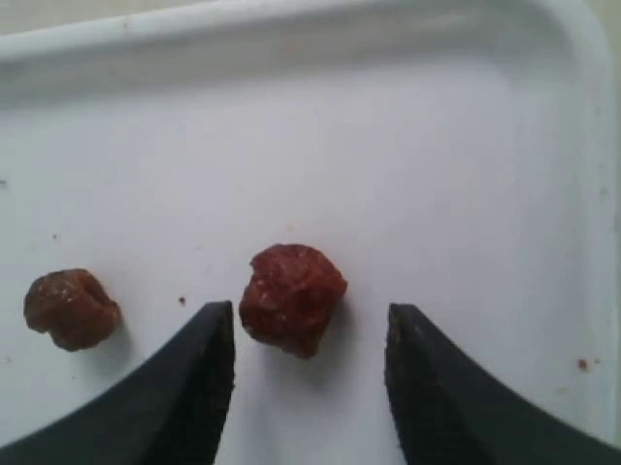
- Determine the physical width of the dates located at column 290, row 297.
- 2.3 cm.
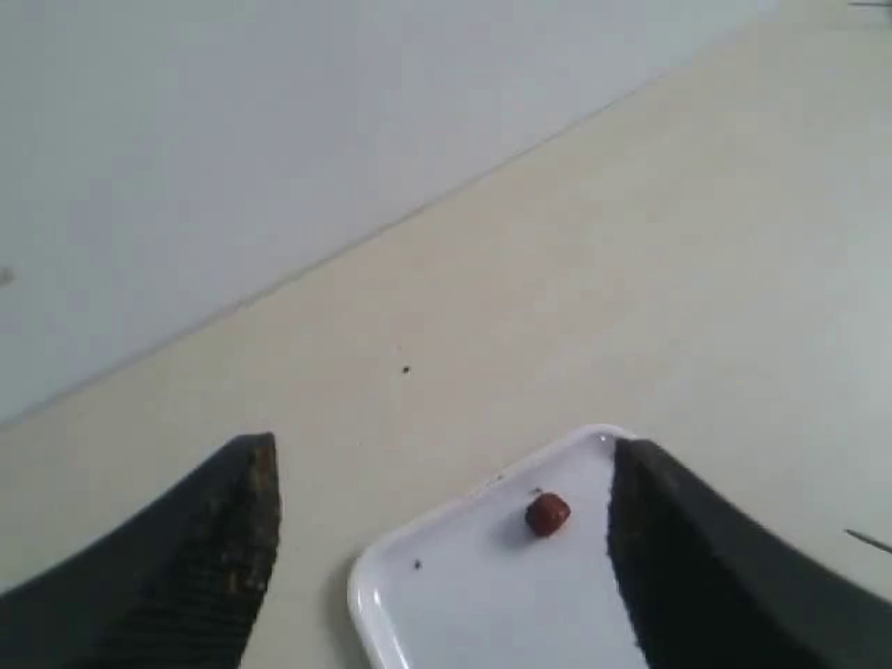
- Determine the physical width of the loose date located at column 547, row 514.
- 2.4 cm.
